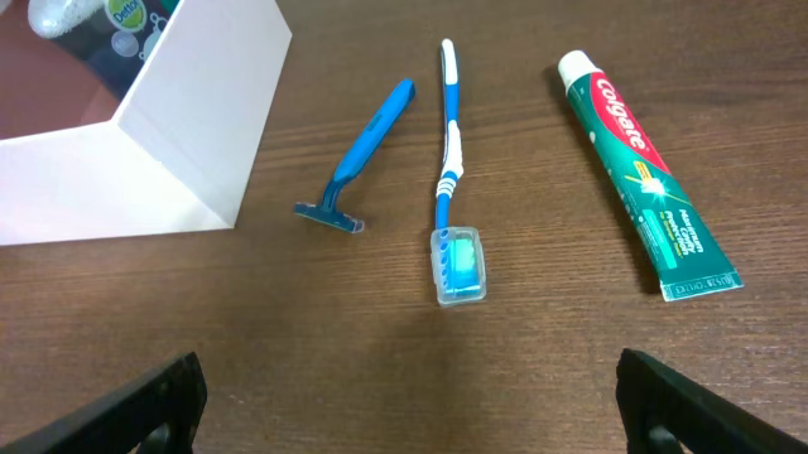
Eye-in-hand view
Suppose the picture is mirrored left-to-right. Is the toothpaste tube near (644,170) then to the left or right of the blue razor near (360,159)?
Left
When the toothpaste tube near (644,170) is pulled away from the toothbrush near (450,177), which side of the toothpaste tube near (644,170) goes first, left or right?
Right
